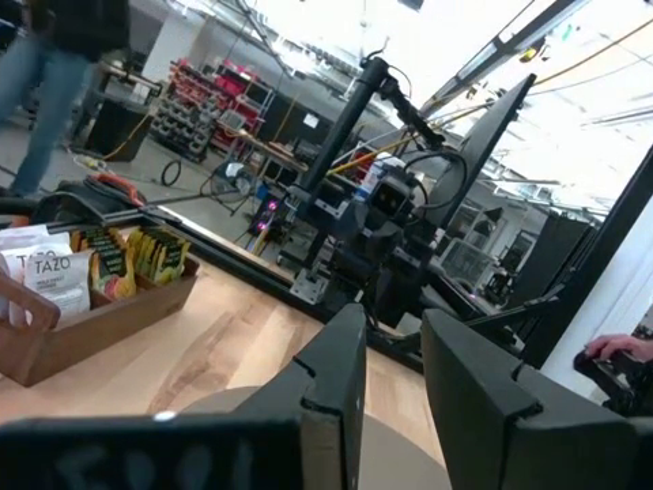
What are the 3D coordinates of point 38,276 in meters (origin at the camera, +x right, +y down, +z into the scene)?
(-0.229, 0.026, 0.367)

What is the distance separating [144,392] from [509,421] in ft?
1.344

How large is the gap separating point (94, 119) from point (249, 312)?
3499 millimetres

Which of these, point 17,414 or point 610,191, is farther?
point 610,191

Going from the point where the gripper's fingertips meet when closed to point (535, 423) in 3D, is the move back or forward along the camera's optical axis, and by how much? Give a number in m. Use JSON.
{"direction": "back", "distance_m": 0.053}

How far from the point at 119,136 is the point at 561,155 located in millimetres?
4093

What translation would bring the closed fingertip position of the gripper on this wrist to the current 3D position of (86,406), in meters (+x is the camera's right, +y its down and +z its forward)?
(-0.207, 0.108, 0.251)

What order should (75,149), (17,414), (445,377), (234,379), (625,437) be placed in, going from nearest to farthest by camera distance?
(625,437) → (445,377) → (17,414) → (234,379) → (75,149)

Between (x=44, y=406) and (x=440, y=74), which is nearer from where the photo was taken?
(x=44, y=406)

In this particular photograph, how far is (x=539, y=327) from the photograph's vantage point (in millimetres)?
765

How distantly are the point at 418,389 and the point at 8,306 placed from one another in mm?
567

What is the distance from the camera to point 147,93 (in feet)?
14.758

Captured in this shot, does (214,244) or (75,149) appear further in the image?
(75,149)

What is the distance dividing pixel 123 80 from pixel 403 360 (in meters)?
4.305

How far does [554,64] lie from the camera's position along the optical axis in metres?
4.032

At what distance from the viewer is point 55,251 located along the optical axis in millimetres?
390

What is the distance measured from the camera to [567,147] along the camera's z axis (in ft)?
13.952

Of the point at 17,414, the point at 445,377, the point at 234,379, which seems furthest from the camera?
the point at 234,379

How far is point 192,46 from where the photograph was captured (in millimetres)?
4784

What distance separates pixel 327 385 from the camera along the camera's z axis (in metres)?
0.068

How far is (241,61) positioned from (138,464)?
5267mm

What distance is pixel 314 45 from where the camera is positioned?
483.6 centimetres

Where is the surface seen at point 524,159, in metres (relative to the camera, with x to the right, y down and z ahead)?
(2.062, -0.883, 4.434)

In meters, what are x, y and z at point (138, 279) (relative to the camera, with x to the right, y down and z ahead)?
(-0.211, 0.039, 0.512)

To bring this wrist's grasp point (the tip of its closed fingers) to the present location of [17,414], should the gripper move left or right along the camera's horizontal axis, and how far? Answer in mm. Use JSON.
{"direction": "left", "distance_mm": 236}

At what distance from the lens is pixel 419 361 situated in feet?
2.543

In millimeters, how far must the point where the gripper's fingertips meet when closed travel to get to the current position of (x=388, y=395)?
576
